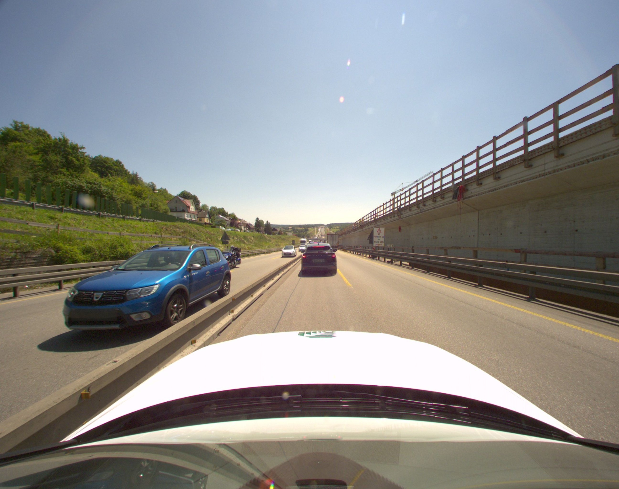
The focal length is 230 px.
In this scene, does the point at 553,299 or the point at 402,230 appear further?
the point at 402,230

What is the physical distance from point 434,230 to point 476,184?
694cm

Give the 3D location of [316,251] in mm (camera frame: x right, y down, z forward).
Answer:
(111, 400, 11131)

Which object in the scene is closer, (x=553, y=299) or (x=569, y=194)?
(x=553, y=299)

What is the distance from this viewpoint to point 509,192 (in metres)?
10.4

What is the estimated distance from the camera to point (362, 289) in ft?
25.0

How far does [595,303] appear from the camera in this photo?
5427 mm

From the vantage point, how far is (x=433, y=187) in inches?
640

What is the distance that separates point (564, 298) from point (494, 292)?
4.78 ft

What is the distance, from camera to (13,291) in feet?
27.4

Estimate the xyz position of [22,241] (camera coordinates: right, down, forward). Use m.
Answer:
(-11.60, -0.07, 9.22)

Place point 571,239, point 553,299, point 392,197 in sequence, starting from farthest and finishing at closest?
point 392,197, point 571,239, point 553,299

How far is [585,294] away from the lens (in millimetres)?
4800

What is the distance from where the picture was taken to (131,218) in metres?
25.1

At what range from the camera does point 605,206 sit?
24.6 feet

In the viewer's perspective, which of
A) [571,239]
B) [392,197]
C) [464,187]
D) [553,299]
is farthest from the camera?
[392,197]

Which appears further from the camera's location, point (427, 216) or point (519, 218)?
point (427, 216)

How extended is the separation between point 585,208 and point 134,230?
2991 cm

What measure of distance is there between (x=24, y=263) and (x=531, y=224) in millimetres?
20847

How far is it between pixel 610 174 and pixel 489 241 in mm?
5853

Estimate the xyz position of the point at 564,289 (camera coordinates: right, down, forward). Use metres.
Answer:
(5.65, 1.02, 5.21)

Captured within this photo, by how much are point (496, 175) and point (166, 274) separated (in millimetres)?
13405

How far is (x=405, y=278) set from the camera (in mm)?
10058
